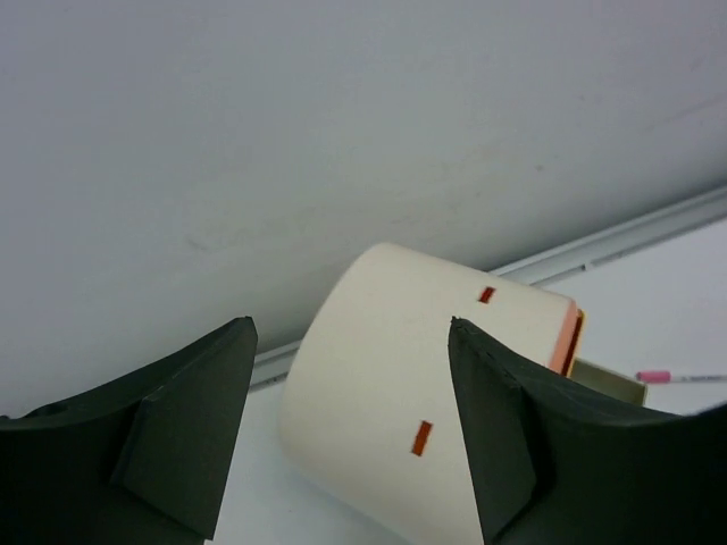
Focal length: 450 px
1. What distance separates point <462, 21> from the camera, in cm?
approximately 35.4 centimeters
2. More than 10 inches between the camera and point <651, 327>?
yep
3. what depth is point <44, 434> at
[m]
approximately 0.055 meters
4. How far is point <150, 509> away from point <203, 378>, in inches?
approximately 1.2 inches
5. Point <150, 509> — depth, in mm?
approximately 80 millimeters
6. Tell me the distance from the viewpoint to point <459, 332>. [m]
approximately 0.135 meters
